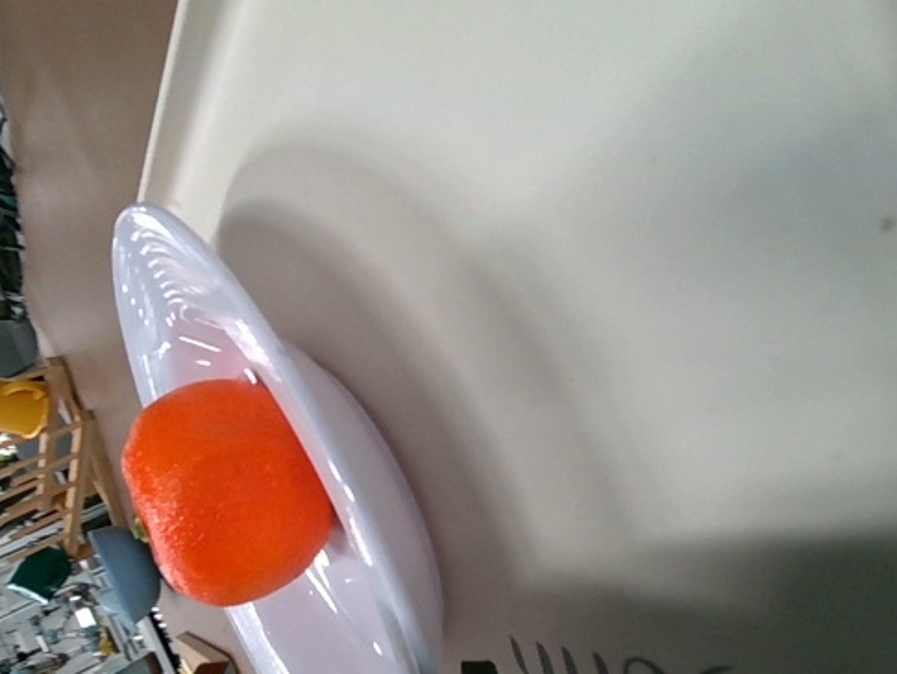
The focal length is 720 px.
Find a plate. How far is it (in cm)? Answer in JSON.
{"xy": [344, 641], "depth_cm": 27.2}
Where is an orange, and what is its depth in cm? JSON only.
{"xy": [230, 495], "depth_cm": 21.3}
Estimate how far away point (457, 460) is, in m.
0.174
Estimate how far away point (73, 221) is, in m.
0.498
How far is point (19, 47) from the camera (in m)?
0.424
